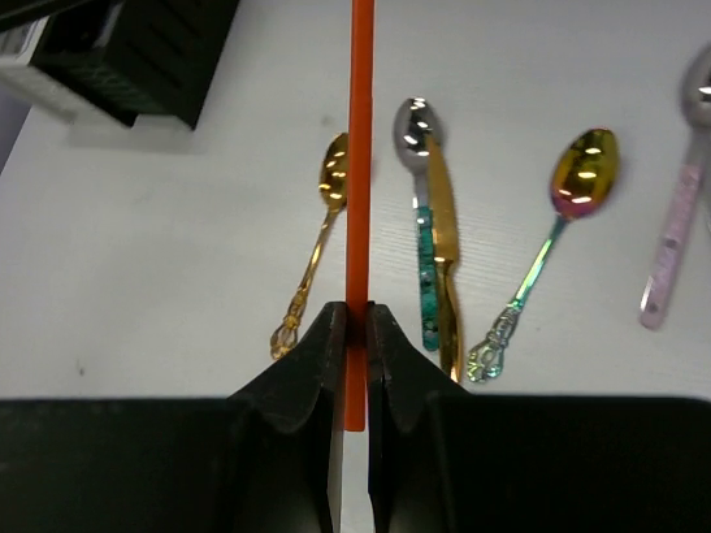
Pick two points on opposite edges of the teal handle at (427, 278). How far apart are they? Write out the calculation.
Physical size ≈ 11.6 cm
Endpoints: (423, 205), (431, 349)
Apparent size = √((431 - 423)² + (349 - 205)²) = 144 px
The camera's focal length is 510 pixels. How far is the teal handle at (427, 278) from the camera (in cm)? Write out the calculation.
Distance = focal length × physical size / apparent size = 510 × 11.6 / 144 = 41.1 cm
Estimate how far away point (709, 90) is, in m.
0.349
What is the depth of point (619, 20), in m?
0.411
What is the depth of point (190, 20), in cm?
53.5
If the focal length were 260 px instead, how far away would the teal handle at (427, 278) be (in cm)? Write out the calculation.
Distance = focal length × physical size / apparent size = 260 × 11.6 / 144 = 20.9 cm
